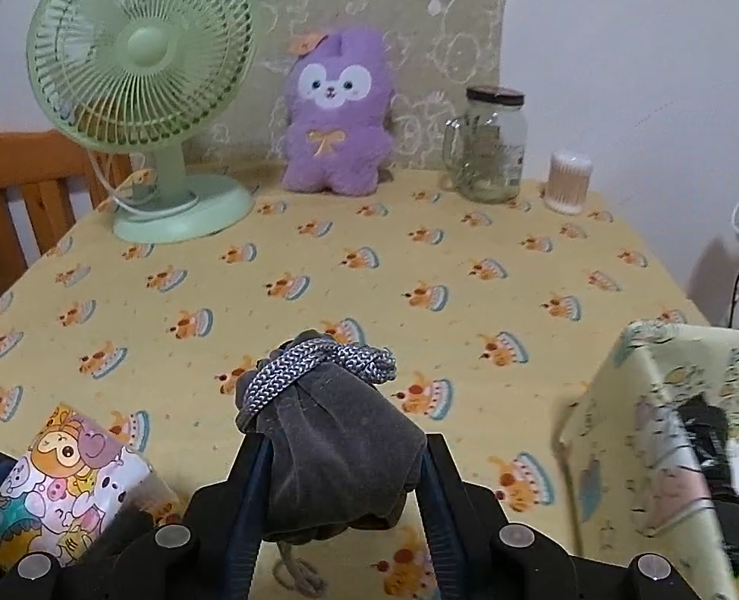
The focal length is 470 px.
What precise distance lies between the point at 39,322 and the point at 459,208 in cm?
46.5

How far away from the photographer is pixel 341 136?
0.531m

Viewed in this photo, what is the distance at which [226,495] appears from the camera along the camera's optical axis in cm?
8.7

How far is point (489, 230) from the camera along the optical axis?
1.625 feet

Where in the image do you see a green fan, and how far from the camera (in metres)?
(143, 98), 0.348 metres

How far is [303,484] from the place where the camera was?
10.2cm

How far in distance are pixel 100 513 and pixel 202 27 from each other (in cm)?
39.4

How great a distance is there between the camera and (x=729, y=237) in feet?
2.218

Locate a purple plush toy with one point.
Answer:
(336, 114)

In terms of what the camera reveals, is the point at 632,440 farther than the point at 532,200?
No

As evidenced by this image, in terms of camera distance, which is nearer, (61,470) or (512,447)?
(61,470)

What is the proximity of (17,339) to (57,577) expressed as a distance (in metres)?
0.361

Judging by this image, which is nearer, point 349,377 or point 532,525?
point 349,377

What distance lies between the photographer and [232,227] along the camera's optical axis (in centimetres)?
49.3

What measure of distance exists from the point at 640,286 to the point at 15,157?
928 mm

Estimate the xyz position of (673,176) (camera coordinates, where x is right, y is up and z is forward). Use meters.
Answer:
(0.498, 0.209, 0.630)

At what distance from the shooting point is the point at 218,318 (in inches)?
13.80

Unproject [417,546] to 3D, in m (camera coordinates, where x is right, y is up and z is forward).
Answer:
(0.024, -0.117, 0.201)

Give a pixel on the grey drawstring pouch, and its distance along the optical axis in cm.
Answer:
(340, 463), 10.5 cm

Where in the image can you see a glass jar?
(488, 144)

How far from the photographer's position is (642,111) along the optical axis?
22.91 inches

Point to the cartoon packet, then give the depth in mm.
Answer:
[67, 493], 103 mm
